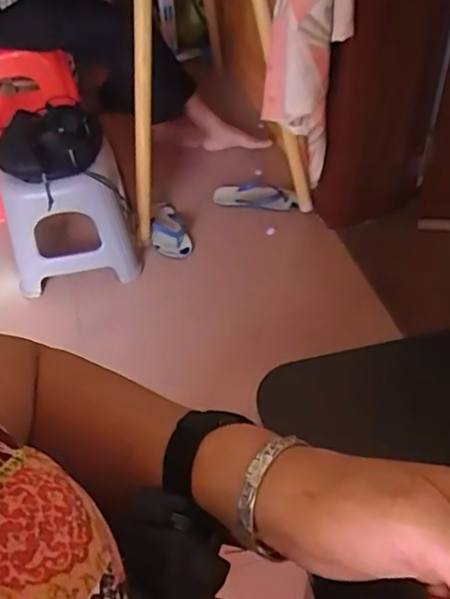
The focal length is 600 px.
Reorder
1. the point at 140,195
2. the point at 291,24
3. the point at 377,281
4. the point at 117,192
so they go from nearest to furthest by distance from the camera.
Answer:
the point at 291,24
the point at 117,192
the point at 140,195
the point at 377,281

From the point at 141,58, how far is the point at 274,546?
127.6 centimetres

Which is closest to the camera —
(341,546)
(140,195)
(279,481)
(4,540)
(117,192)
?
(4,540)

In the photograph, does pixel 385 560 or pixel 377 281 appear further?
pixel 377 281

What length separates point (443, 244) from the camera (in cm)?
163.5

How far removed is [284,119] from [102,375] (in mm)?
1091

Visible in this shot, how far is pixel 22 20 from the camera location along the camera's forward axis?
1333 mm

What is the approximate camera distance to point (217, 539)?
282mm

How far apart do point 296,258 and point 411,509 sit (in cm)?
141.5

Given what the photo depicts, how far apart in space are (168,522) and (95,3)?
1.721 meters

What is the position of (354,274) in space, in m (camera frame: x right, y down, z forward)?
(0.322, -0.065, 1.551)

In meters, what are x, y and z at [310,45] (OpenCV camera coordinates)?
(0.166, -0.497, 1.182)

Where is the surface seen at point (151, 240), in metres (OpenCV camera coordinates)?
(-0.197, -0.159, 1.599)

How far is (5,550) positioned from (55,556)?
21 millimetres

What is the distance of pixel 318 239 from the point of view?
1607 millimetres

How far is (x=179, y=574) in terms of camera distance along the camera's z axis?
26.5 cm

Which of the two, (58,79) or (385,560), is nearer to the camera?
(385,560)

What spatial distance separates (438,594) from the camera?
0.276 m

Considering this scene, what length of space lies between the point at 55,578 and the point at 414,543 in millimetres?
128

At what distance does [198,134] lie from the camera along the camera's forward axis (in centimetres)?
187.6

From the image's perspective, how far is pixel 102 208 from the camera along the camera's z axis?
1.382 meters

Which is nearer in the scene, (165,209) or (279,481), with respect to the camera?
(279,481)

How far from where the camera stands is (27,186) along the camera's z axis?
131.7 cm
